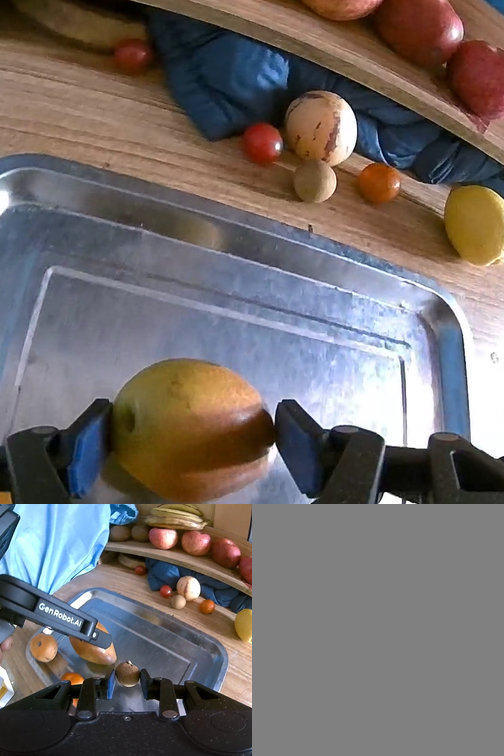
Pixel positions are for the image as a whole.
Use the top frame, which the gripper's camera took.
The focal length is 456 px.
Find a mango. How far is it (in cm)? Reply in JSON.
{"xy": [190, 430], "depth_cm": 12.6}
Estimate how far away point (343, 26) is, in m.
0.266
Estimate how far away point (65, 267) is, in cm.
20.6
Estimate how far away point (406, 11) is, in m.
0.243
